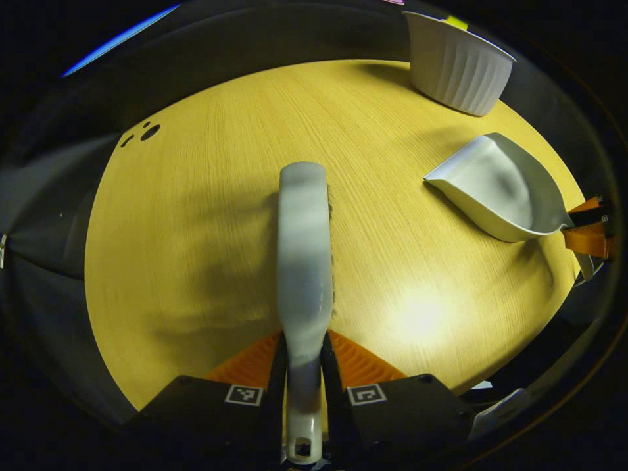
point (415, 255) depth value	179 millimeters
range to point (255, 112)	256 millimeters
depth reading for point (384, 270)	176 millimeters
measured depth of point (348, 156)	218 millimeters
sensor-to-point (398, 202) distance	197 millimeters
